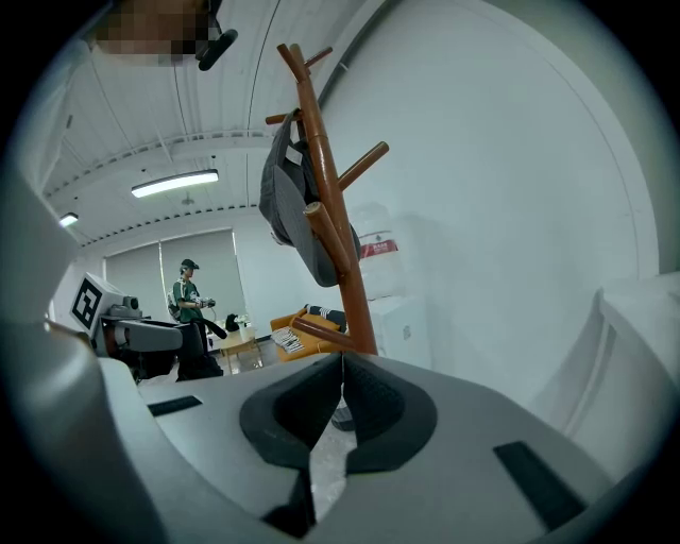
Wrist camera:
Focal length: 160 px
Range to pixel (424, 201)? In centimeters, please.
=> Around 67.1 cm
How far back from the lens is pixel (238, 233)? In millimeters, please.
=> Around 3020 mm
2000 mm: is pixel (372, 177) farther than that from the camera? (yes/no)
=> No
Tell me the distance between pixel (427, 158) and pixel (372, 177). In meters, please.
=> Around 0.391 m
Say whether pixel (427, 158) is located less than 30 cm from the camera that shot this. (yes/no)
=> No
